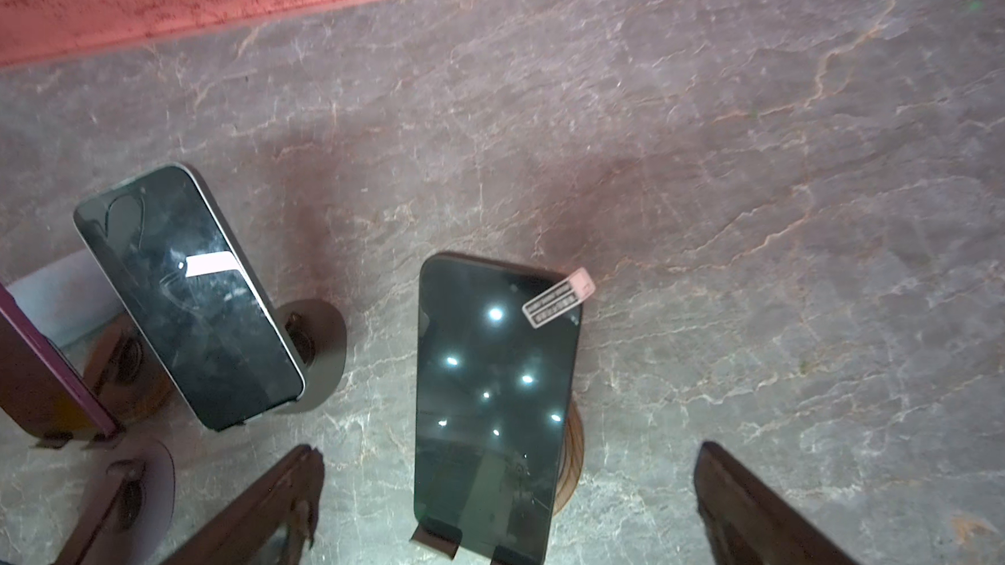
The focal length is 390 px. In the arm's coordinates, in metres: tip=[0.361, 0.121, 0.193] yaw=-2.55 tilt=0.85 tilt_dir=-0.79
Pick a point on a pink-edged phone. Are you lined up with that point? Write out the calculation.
Pink-edged phone: pixel (54, 388)
Where the gripper would land if lowered vertically: (535, 439)
Gap right in the image ~ -0.322 m
Gap up in the image ~ 0.023 m
Image right, in the arm's axes = (cos(yaw), sin(yaw)) = (cos(-2.55), sin(-2.55)) = (-0.830, -0.558)
Image up, in the arm's axes = (-sin(yaw), cos(yaw)) = (0.558, -0.830)
Move = gap right * image right + gap up * image up = -0.322 * (-0.830, -0.558) + 0.023 * (0.558, -0.830) = (0.280, 0.161) m
New position = tip + move = (0.361, 0.121) + (0.280, 0.161) = (0.641, 0.282) m
Distance to move = sqrt(0.280**2 + 0.161**2) = 0.323 m
Lined up (within 0.02 m)? 0.323 >= 0.02, so no
